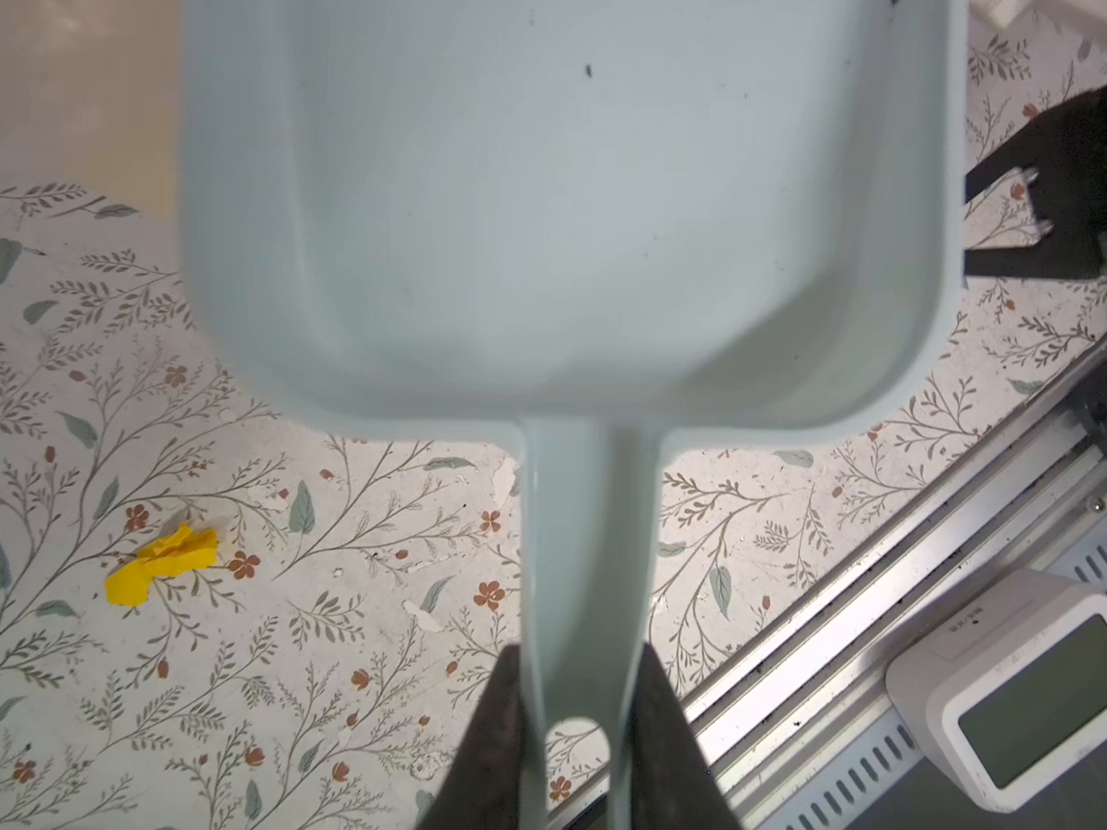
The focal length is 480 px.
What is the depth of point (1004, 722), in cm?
29.0
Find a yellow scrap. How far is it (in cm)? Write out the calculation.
Location: (164, 564)
Opposite edges: (106, 595), (217, 533)
Size in the image = √((217 − 106)² + (595 − 533)²) = 127 px
Actual size ≈ 8.1 cm
Depth = focal length × actual size / size in the image = 480 × 8.1 / 127 = 30.6 cm
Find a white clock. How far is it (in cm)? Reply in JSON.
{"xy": [1027, 684], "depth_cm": 29.2}
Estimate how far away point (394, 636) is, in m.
0.327
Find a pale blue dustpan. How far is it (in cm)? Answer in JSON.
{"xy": [569, 188], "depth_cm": 9.5}
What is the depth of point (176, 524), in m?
0.324
